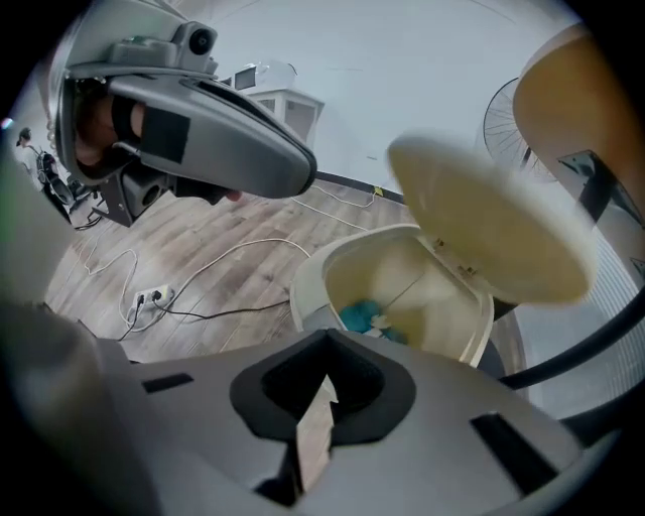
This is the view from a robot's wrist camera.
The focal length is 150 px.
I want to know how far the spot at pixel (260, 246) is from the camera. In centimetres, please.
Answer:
Maybe 76.0 centimetres.
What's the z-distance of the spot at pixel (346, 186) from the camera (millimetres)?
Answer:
The camera is 1539 millimetres from the spot at pixel (346, 186).
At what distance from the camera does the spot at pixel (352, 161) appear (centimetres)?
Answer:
The depth is 137.9 centimetres.
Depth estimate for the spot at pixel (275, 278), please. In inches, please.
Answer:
Its depth is about 25.0 inches.
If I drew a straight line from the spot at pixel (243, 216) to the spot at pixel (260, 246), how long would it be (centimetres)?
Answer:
35.4 centimetres
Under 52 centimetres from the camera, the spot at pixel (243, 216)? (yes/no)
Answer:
no
